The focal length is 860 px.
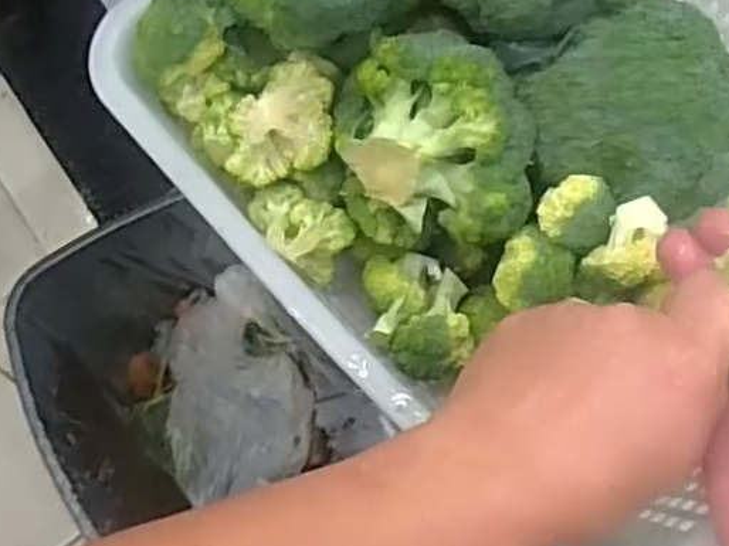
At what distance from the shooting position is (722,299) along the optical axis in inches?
12.01

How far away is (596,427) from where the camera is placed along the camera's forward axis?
0.278 m

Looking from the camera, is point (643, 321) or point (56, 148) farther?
point (56, 148)

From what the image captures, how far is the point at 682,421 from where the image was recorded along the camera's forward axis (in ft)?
0.929

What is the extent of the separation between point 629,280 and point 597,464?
140mm

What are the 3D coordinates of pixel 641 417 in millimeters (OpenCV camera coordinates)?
(90, 47, 279)

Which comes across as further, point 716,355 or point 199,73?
point 199,73

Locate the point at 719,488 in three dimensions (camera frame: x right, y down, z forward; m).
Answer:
(0.131, 0.079, 0.317)

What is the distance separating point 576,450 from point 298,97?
0.231 m

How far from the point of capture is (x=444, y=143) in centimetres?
39.4

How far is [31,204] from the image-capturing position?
1.489 m

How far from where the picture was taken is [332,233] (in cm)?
44.5

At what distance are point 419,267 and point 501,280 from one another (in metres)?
0.056

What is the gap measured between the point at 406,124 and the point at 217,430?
2.333 ft

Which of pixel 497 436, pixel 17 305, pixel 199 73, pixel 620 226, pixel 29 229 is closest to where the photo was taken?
pixel 497 436

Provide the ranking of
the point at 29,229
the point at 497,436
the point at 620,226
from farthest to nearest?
the point at 29,229, the point at 620,226, the point at 497,436

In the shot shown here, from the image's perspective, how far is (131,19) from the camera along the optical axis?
44.6 cm

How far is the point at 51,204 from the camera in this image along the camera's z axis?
1485mm

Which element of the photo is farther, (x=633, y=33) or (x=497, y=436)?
(x=633, y=33)

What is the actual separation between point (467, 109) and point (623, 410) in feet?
0.545

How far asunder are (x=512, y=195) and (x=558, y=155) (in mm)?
35

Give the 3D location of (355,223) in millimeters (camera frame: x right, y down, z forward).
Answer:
(-4, -26, 449)

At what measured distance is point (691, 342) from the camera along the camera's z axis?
0.289 metres
